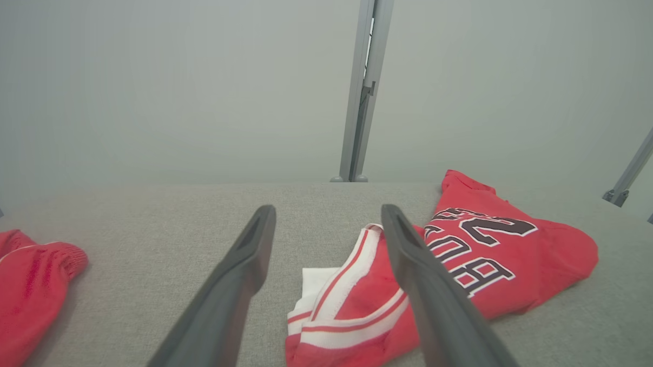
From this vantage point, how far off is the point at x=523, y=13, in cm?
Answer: Approximately 61.4cm.
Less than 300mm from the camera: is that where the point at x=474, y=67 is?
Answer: No.
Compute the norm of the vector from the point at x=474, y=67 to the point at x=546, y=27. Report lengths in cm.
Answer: Approximately 20.2cm.
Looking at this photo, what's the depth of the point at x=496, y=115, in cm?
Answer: Approximately 74.0cm.
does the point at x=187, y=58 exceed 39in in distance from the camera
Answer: No.
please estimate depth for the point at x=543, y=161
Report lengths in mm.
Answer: Approximately 832mm.
